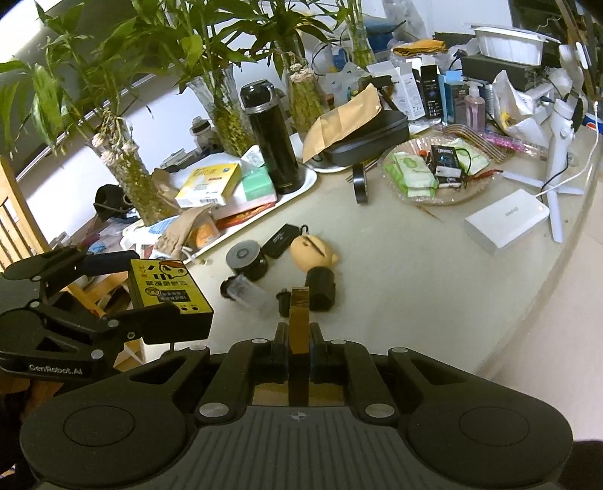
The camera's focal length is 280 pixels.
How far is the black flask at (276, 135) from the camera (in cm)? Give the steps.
True size: about 6.4 cm
Endpoints: (256, 143), (288, 131)
Size in pixels = sqrt((288 - 256)^2 + (143 - 131)^2) = 34 px
Distance = focal length * true size / size in pixels = 280 * 6.4 / 34 = 52.7 cm
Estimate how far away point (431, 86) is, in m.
0.58
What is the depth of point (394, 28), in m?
0.90
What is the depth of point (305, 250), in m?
0.39
